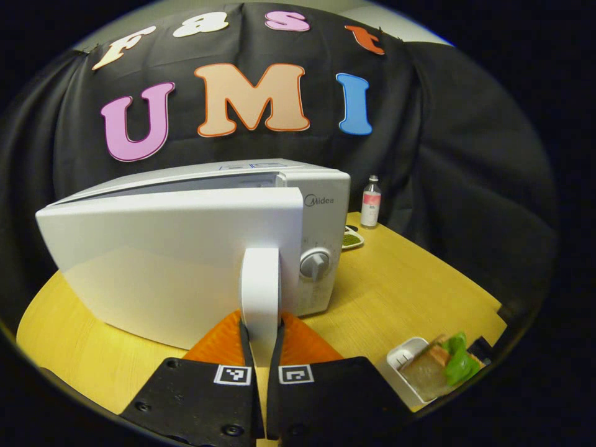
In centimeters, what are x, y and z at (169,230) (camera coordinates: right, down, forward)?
(-7.7, 0.4, 10.2)

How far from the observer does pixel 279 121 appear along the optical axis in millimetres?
523

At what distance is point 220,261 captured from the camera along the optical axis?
11.6 cm

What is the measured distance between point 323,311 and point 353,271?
0.13 metres

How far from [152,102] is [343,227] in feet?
2.16

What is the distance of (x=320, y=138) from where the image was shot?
583mm

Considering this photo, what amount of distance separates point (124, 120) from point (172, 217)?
0.64 meters

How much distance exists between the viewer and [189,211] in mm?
100

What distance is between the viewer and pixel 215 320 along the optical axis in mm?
139

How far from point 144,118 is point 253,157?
387 millimetres

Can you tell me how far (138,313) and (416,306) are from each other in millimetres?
399

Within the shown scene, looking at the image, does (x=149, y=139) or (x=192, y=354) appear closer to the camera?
(x=192, y=354)

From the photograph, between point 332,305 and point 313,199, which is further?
point 332,305

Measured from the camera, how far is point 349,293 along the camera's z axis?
316mm

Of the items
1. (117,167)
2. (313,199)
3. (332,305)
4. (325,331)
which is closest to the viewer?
(313,199)

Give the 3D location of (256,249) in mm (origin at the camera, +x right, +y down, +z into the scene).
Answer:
(-24, 18, 116)

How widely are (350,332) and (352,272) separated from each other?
152 millimetres

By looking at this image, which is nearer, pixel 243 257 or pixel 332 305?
pixel 243 257

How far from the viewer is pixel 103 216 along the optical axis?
0.291 feet

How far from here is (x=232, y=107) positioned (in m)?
0.46

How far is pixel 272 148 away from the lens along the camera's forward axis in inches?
21.83

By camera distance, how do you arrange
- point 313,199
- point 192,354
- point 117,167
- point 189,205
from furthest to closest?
1. point 117,167
2. point 313,199
3. point 189,205
4. point 192,354

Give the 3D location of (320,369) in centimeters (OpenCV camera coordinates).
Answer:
(1.3, 6.9, 6.2)
